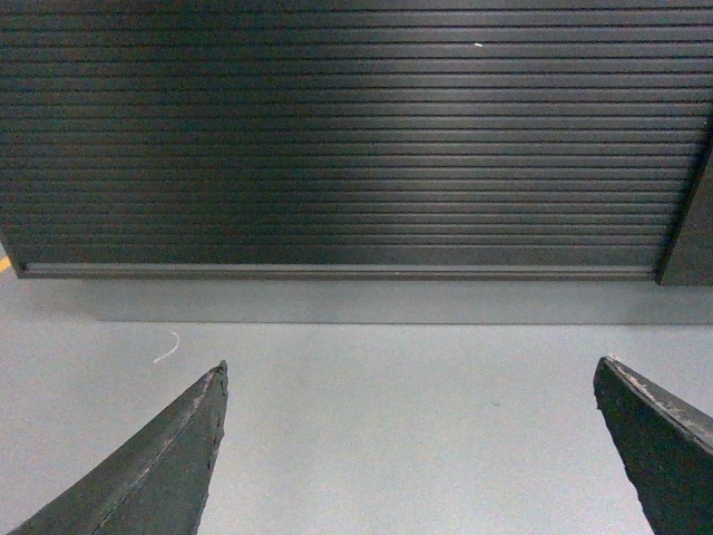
the checkout at <347, 134> distance from lens (cm): 78
farther item, the spot at <267, 40> vs the spot at <287, 259>: spot at <287, 259>
camera-nearest of the spot at <300, 373> and the spot at <62, 62>: spot at <62, 62>
the spot at <292, 394> camera depth (cm): 88
depth of the spot at <651, 219> (cm): 85
camera-to-spot at <541, 172> distance (cm): 81
point-to-point distance the checkout at <347, 134>–the spot at <287, 259> (cm): 27
